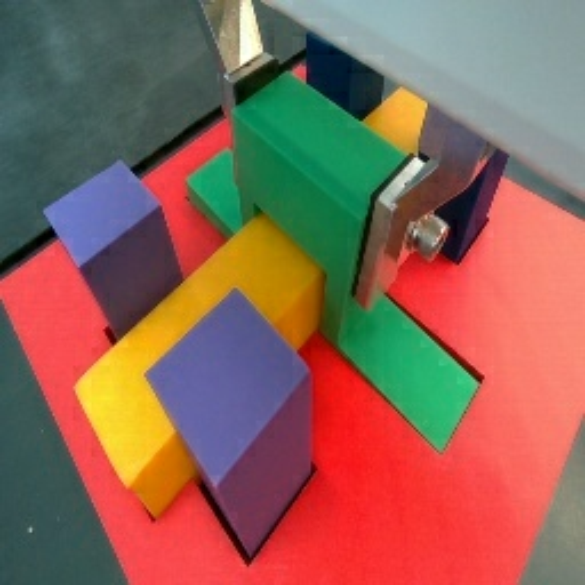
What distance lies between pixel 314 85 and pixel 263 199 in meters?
0.075

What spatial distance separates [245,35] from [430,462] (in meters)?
0.138

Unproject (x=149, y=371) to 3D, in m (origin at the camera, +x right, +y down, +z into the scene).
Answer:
(-0.034, 0.014, 0.089)

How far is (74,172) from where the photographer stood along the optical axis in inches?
11.36

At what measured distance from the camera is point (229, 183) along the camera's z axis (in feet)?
0.646

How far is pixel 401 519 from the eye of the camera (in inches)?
4.75

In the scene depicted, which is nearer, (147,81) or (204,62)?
(147,81)

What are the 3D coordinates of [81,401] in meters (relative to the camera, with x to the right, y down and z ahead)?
(-0.068, 0.026, 0.117)

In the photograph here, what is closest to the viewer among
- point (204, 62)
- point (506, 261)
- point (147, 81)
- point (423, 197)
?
point (423, 197)

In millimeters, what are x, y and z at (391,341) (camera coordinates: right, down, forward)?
(46, 15, 153)

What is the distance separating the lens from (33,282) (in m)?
0.183

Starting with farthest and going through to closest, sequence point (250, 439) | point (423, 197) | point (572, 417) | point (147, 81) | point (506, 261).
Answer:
point (147, 81) > point (506, 261) > point (572, 417) > point (423, 197) > point (250, 439)

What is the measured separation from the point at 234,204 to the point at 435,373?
115 millimetres

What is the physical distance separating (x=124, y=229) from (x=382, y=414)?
107 millimetres

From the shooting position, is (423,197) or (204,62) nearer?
(423,197)

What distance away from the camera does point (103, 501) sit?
127mm

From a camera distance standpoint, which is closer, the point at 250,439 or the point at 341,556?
the point at 250,439

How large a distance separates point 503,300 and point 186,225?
16.1 cm

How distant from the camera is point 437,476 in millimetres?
127

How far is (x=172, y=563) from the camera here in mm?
117

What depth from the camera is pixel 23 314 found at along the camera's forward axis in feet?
0.566

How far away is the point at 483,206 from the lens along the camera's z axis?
0.542 feet

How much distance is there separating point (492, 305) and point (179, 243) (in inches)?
6.11
